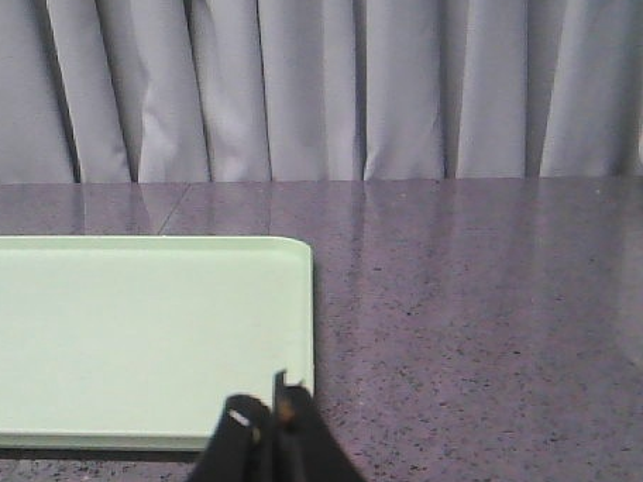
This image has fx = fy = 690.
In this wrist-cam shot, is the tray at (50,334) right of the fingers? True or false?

False.

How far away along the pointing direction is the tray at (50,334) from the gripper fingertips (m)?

0.26 m ahead.

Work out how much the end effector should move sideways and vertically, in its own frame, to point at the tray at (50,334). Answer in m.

It's 0.13 m to the left and 0.12 m down in the gripper's frame.

